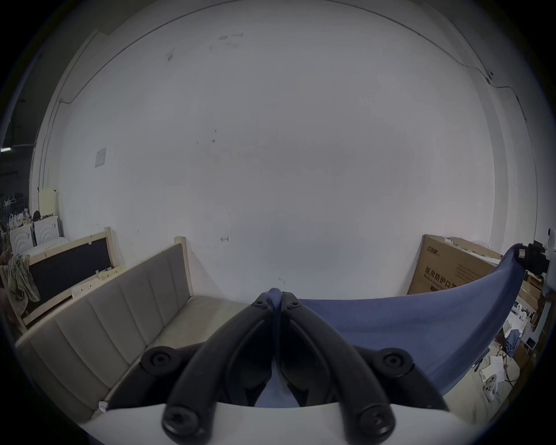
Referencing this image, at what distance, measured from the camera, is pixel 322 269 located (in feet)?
2.898

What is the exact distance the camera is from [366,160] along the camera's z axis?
76.3 centimetres

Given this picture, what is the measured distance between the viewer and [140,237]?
93.5 centimetres

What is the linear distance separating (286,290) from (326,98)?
1.131 meters

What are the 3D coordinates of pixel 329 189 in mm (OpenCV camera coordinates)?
(263, -172, 807)

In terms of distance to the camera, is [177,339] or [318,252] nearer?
[177,339]

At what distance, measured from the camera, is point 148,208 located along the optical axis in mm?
892

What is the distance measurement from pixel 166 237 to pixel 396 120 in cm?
162.5

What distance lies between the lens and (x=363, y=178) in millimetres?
782

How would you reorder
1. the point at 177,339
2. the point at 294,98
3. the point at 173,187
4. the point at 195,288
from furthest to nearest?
the point at 195,288 → the point at 173,187 → the point at 294,98 → the point at 177,339

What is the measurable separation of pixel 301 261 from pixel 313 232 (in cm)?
17.7

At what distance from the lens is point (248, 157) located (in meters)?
0.804

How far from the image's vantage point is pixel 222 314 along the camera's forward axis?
79.6 cm

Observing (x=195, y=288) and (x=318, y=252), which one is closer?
(x=318, y=252)

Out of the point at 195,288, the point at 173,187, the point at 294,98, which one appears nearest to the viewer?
the point at 294,98

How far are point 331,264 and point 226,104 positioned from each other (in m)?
1.090

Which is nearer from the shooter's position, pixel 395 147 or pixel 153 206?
pixel 395 147

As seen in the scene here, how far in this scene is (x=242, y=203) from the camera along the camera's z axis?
2.782 feet

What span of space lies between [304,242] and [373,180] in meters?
0.510

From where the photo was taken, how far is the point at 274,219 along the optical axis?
85.2 centimetres

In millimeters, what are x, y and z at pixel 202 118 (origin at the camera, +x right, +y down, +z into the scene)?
(-448, -616, 776)

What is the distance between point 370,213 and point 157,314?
1215 mm

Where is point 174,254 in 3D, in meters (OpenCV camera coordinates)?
(-0.566, 0.170, 0.773)
